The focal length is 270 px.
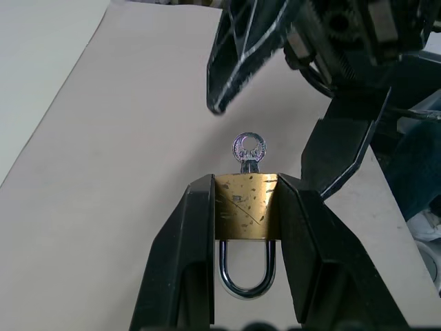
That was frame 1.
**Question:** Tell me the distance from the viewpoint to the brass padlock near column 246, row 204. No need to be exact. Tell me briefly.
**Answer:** It's about 10 cm away.

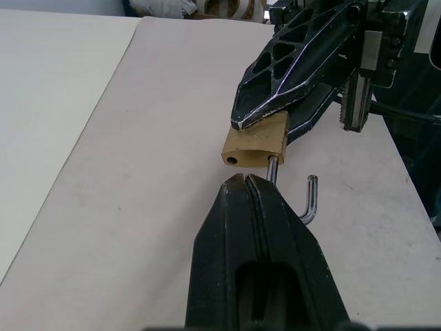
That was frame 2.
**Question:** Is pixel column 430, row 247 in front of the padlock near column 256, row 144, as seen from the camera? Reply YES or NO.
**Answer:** NO

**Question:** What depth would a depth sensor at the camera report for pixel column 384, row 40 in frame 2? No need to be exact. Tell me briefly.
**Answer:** It's about 11 cm away.

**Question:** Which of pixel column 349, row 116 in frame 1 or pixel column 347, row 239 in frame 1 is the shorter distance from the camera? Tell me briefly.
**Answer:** Pixel column 347, row 239 in frame 1 is in front.

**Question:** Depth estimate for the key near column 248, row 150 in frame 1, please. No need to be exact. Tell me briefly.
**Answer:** 11 cm from the camera.

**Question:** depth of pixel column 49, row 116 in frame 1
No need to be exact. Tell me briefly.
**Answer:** Its depth is about 30 cm.

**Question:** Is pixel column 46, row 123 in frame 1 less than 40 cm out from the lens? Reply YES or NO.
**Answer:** YES

